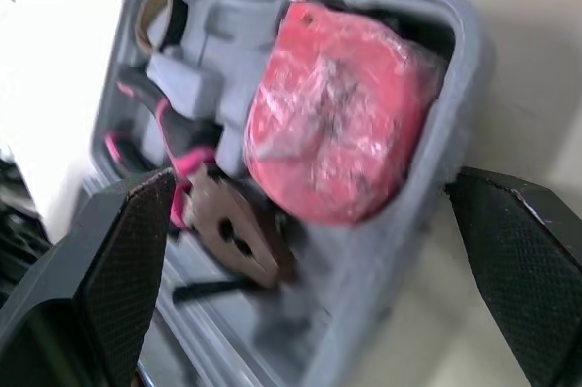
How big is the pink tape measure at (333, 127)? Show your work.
Actual size ~ 5.2 cm
Opposite edges: (300, 219), (373, 20)
Size in pixels = sqrt((373 - 300)**2 + (219 - 20)**2) = 212 px
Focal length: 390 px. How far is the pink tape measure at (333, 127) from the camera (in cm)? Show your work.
Distance = focal length * actual size / size in pixels = 390 * 5.2 / 212 = 9.6 cm
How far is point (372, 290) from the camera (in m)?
0.090
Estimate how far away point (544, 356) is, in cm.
6.5
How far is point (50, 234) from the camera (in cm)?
35.2
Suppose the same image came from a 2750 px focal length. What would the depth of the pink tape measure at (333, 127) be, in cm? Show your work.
Distance = focal length * actual size / size in pixels = 2750 * 5.2 / 212 = 67.5 cm
